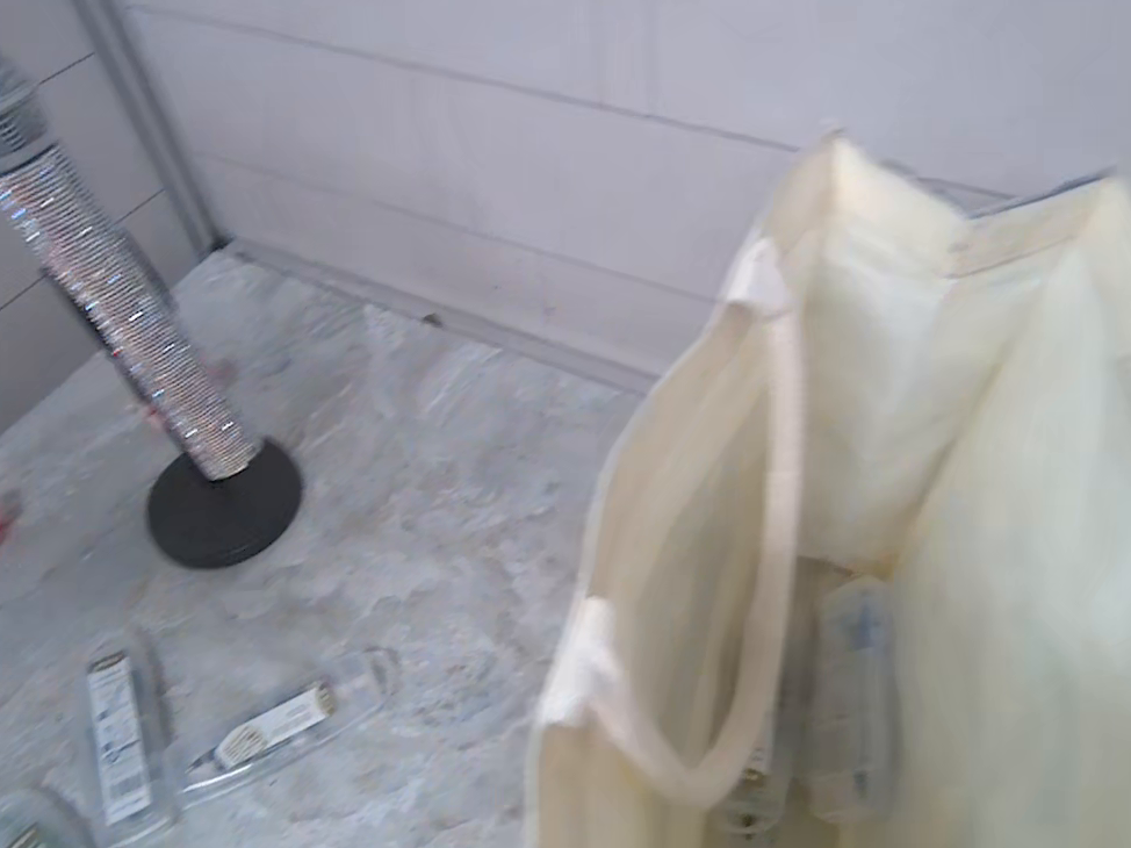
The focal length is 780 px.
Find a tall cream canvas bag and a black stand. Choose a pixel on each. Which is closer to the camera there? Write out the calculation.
Tall cream canvas bag: at (948, 409), depth ≈ 39.4 cm
Black stand: at (211, 520), depth ≈ 58.3 cm
Comparison: 39.4 < 58.3
Closer to the camera: tall cream canvas bag
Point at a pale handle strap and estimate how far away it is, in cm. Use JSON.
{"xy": [591, 685], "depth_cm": 20.4}
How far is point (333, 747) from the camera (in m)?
0.493
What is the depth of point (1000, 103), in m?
0.418
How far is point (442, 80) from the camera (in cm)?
57.4
